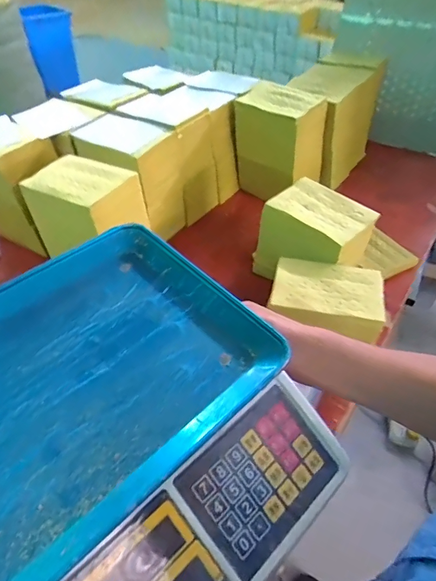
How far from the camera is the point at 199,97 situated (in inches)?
37.66

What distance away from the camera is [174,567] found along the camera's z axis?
0.283 m

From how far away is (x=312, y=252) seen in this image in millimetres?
678

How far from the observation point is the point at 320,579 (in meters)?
1.179

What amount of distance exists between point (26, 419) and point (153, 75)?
3.112ft

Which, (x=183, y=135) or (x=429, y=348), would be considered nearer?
(x=183, y=135)

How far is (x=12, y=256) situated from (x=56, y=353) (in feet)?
1.899

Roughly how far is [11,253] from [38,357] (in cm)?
58.4

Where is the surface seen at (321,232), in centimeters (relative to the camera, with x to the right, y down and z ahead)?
(16.7, -9.5, 64.2)

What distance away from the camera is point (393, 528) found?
1.255 m

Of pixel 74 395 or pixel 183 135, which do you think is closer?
pixel 74 395

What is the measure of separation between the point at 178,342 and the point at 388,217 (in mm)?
836

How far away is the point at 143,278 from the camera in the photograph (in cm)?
40.4

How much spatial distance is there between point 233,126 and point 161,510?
0.789 metres

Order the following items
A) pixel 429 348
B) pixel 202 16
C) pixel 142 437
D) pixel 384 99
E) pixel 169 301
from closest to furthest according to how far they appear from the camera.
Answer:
pixel 142 437 < pixel 169 301 < pixel 384 99 < pixel 429 348 < pixel 202 16

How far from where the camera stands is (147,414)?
31.2 cm

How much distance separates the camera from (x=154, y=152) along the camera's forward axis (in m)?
0.730

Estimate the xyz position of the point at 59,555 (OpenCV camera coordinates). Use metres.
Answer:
(-0.097, 0.163, 0.243)

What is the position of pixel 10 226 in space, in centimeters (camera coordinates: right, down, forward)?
(-42.2, -13.0, 80.6)

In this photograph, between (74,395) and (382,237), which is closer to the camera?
(74,395)

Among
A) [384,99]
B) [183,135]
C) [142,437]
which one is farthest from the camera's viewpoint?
[384,99]

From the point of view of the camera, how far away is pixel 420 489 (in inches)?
50.10

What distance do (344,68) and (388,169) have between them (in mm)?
289
